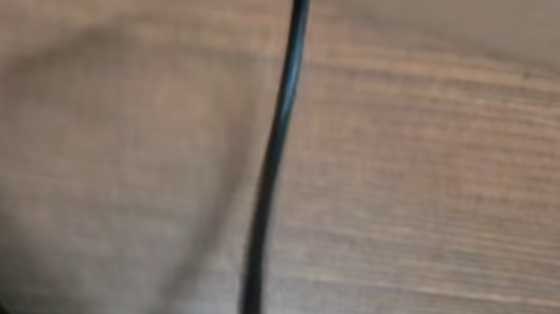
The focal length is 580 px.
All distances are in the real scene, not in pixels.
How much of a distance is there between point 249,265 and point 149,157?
4.7 centimetres

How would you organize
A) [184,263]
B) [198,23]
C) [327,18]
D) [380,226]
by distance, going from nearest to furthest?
[184,263], [380,226], [198,23], [327,18]

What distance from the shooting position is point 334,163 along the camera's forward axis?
206mm

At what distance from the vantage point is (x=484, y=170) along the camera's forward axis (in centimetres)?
22.9

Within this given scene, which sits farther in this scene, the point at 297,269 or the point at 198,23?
the point at 198,23

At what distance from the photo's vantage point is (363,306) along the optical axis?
17.8 centimetres

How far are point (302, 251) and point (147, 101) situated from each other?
7.1 cm

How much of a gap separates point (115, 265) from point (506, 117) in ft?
0.58

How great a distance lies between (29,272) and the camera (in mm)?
151

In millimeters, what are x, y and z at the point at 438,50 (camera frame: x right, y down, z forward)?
(71, -47, 260)

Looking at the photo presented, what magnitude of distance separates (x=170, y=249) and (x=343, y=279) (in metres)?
0.06

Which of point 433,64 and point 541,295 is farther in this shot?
point 433,64

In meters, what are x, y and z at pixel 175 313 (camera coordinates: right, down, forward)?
(-0.029, 0.044, 0.158)

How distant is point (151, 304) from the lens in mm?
157

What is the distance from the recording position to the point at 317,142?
20.8cm

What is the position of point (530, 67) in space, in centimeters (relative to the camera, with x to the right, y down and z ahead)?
(12.0, -4.2, 27.6)

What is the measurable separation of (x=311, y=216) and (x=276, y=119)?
0.04 m

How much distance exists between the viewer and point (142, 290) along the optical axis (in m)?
0.16

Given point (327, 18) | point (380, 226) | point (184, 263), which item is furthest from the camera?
point (327, 18)

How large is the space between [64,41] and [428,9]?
0.15 meters

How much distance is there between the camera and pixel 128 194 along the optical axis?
0.567 ft

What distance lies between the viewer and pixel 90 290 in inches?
6.06
